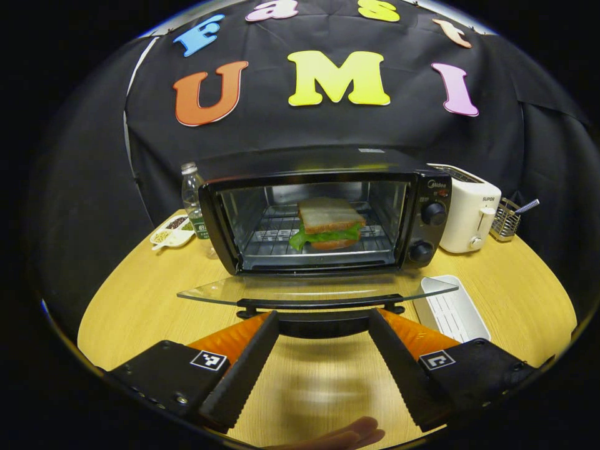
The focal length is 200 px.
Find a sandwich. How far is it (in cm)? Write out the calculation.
Position in the image: (332, 222)
Edge pixels: (300, 224), (365, 222)
Size in pixels = sqrt((365 - 300)**2 + (224 - 222)**2) = 65 px
Real size ~ 9.7 cm
Distance from the camera = focal length * real size / size in pixels = 200 * 9.7 / 65 = 29.8 cm
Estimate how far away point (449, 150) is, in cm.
56.5
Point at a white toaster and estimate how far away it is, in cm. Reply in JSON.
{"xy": [474, 194], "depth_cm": 26.6}
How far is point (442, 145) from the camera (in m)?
0.563
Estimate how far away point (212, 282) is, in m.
0.299
